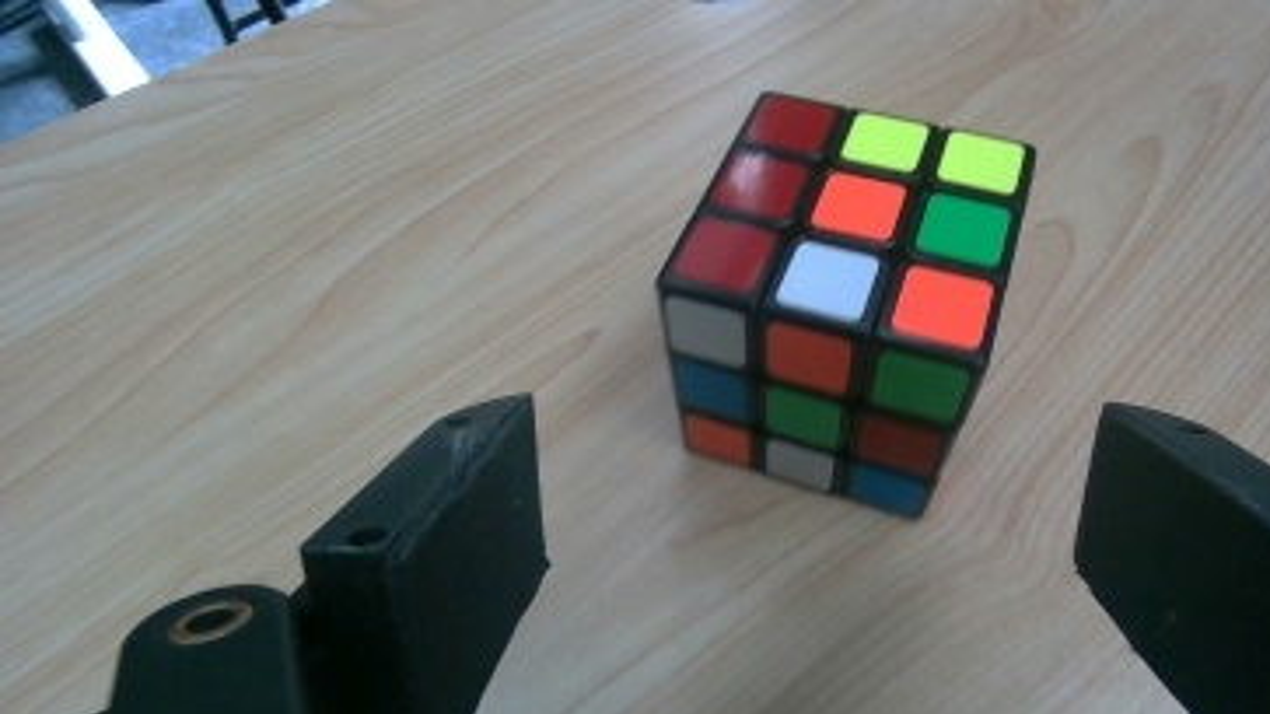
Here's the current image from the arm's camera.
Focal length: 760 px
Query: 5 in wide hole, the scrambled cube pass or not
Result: yes
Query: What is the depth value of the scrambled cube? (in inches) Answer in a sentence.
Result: It's about 4.9 in away.
